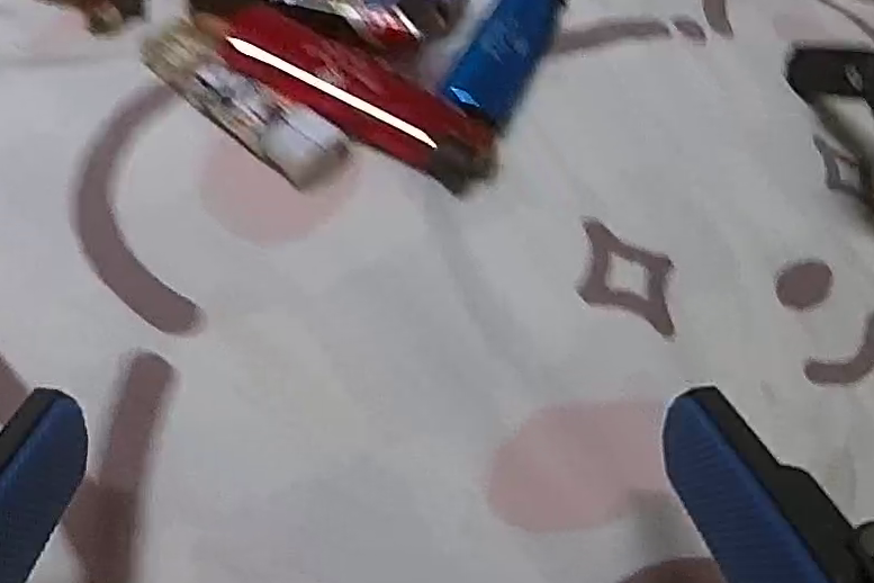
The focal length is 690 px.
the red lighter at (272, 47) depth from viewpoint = 18.7 centimetres.
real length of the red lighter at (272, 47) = 8.3 centimetres.
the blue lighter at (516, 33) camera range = 20.9 centimetres.
